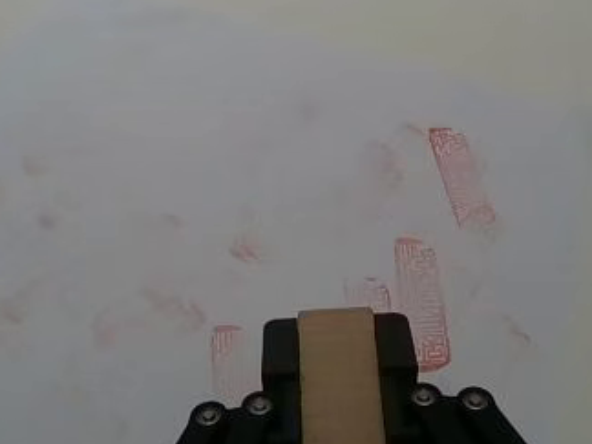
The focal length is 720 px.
How far from the spot at pixel (64, 46) is the spot at pixel (421, 295) in inches?
=> 5.9 inches
Can you tell how far the spot at pixel (421, 295) is from the camera in inches?
=> 7.8 inches
The spot at pixel (95, 317) — depth in inches?
=> 7.7 inches
